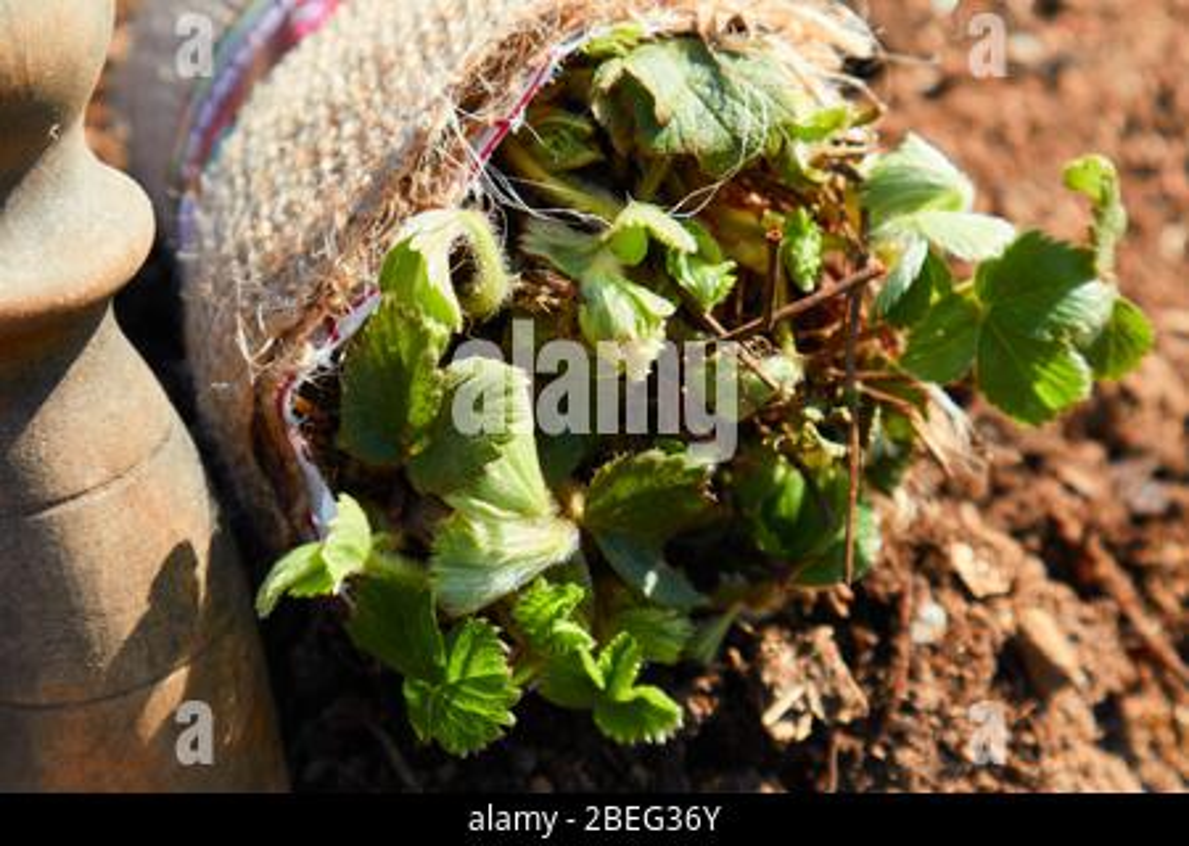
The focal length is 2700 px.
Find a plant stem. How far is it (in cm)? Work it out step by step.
Location: (854, 424)
Edge pixels: (852, 582), (854, 289)
Size in pixels = √((854 − 852)² + (582 − 289)²) = 293 px
Actual size ≈ 6.5 cm
Distance = focal length × actual size ÷ size in pixels = 2700 × 6.5 ÷ 293 = 59.9 cm
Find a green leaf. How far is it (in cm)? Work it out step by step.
Location: (696, 101)
Edge pixels: (593, 96), (804, 107)
Size in pixels = √((804 − 593)² + (107 − 96)²) = 211 px
Actual size ≈ 4.5 cm
Distance = focal length × actual size ÷ size in pixels = 2700 × 4.5 ÷ 211 = 57.6 cm
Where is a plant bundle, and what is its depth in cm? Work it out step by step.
Location: (624, 286)
Edge pixels: (260, 612), (1100, 159)
Size in pixels = √((1100 − 260)² + (612 − 159)²) = 954 px
Actual size ≈ 20.7 cm
Distance = focal length × actual size ÷ size in pixels = 2700 × 20.7 ÷ 954 = 58.6 cm
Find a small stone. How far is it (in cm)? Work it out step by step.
Location: (1047, 651)
Edge pixels: (1026, 609), (1066, 686)
Size in pixels = √((1066 − 1026)² + (686 − 609)²) = 87 px
Actual size ≈ 2.2 cm
Distance = focal length × actual size ÷ size in pixels = 2700 × 2.2 ÷ 87 = 68.3 cm
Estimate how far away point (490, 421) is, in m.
0.561
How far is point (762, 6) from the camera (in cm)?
60.3
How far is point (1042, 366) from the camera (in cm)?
60.0
